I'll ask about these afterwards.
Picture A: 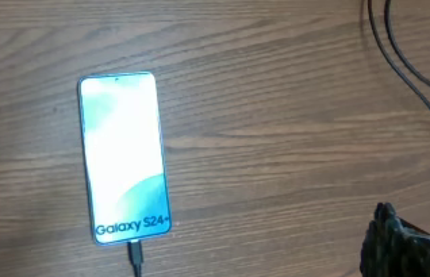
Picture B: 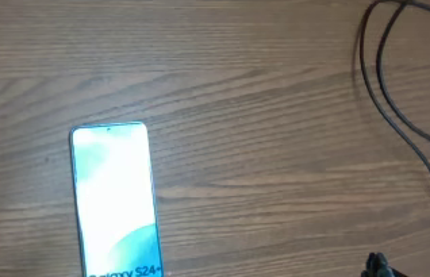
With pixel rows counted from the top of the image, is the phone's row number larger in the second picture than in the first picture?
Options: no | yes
yes
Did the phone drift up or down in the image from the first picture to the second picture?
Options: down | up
down
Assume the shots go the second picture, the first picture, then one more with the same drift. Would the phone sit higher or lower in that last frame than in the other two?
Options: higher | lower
higher
